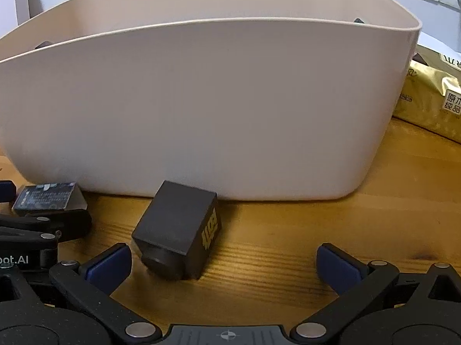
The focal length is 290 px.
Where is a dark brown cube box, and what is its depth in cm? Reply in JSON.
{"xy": [177, 228], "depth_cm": 13.9}
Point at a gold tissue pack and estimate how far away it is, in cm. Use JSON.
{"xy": [455, 101], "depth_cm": 18.8}
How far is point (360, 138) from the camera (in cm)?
13.3
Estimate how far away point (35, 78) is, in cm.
11.1
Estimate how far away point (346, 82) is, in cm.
10.7
